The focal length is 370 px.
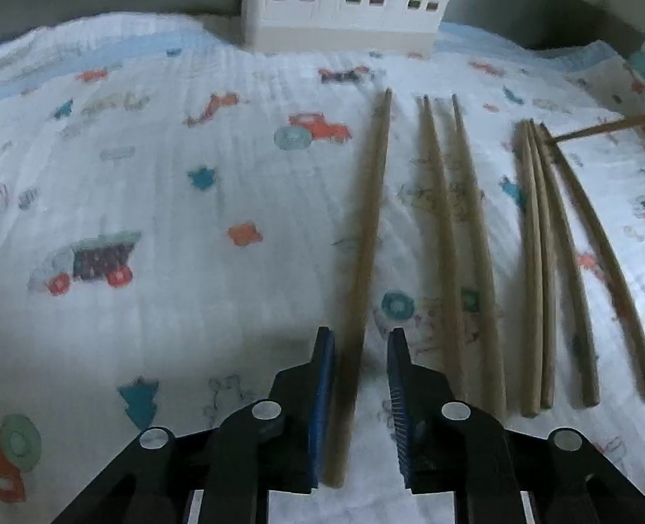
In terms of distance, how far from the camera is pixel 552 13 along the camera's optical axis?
0.38 metres

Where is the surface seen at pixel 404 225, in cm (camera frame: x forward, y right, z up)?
(16.9, 3.8, 1.7)

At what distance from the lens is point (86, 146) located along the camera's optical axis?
7.15 inches

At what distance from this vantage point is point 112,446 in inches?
3.87

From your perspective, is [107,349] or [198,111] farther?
[198,111]

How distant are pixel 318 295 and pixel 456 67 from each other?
0.29m

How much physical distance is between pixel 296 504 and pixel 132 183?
6.28 inches

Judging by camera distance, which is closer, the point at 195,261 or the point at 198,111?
the point at 195,261

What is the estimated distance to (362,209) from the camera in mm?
172

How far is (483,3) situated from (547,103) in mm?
195

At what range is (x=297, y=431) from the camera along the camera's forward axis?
7.7 centimetres

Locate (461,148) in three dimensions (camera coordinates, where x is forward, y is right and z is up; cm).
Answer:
(20.9, 8.5, 7.0)

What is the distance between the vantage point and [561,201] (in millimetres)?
192

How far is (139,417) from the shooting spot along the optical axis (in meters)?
0.11

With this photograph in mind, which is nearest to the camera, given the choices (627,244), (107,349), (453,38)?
(107,349)

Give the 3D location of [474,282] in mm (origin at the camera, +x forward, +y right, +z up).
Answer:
(153, 66, -9)

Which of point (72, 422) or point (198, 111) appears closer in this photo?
point (72, 422)

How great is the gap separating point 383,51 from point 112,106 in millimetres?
236

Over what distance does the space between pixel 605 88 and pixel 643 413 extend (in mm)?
470

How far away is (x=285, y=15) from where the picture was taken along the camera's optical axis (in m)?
0.25

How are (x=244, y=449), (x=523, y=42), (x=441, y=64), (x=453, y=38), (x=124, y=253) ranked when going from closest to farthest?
(x=244, y=449)
(x=124, y=253)
(x=441, y=64)
(x=453, y=38)
(x=523, y=42)

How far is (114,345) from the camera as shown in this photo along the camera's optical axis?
12.0cm

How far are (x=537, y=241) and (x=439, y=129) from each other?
0.332 feet
